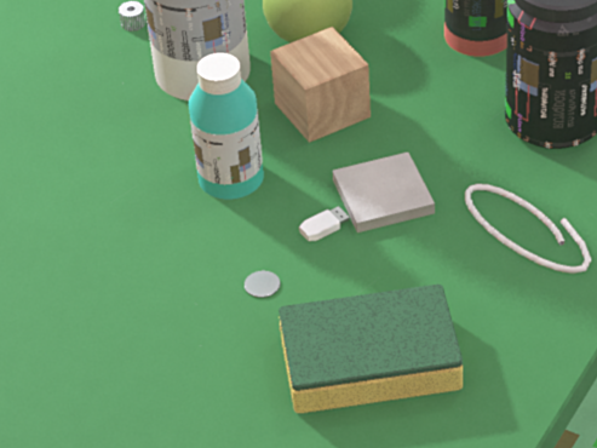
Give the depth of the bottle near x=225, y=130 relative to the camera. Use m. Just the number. 1.32
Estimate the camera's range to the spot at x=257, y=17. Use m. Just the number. 1.52
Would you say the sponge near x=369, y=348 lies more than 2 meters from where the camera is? No.
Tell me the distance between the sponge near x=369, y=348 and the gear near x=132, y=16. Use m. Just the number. 0.43
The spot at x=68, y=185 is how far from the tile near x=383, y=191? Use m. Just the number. 0.24
